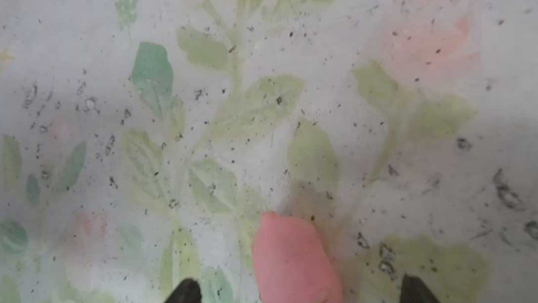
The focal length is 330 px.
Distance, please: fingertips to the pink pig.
Measured at the fingertips, my distance to the pink pig is 1.2 inches.
